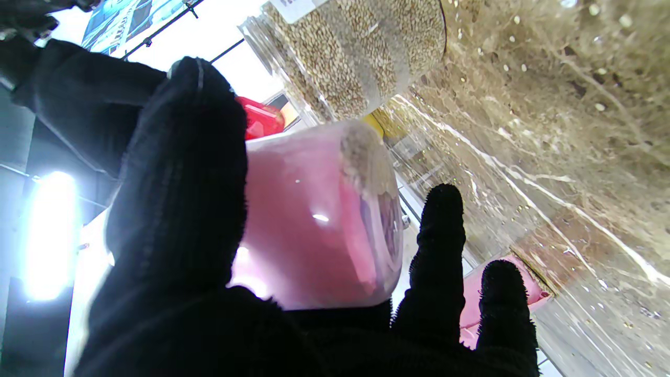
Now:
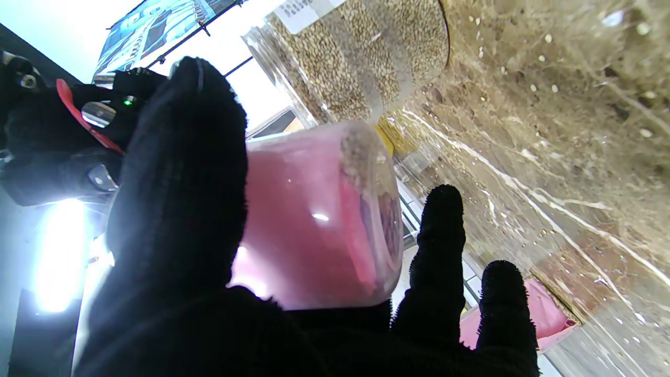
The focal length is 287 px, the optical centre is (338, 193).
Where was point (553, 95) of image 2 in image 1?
[523, 74]
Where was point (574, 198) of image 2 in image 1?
[544, 173]
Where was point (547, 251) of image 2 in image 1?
[523, 227]
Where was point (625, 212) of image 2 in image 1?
[587, 183]
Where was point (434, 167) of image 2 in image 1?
[422, 150]
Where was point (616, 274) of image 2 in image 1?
[581, 244]
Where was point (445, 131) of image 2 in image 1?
[430, 113]
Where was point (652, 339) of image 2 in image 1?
[614, 303]
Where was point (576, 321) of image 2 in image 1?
[549, 293]
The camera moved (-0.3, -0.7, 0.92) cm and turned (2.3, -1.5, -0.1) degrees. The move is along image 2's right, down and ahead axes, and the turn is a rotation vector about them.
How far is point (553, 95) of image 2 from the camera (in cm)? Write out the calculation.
In image 1: (523, 74)
Lens distortion: small
With the camera's turn undone = (523, 74) rotated by (-2.3, 1.5, 0.1) degrees = (531, 86)
Disparity in x = 531 − 553 = -22 px
Pixels from centre = 531 − 338 = 193 px
Depth = (focal length × move right − pixels from centre × move ahead) / disparity = (287 × (-0.3) − 193 × 0.92) / (-22) = (-86.1 − 177.56) / (-22) = -263.66 / (-22) = 12.0 cm
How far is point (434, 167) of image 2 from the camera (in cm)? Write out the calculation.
In image 1: (422, 150)
Lens distortion: small
With the camera's turn undone = (422, 150) rotated by (-2.3, 1.5, 0.1) degrees = (430, 162)
Disparity in y = 162 − 167 = -5 px, too small to triangulate
Estimated depth ≈ 31.6 cm
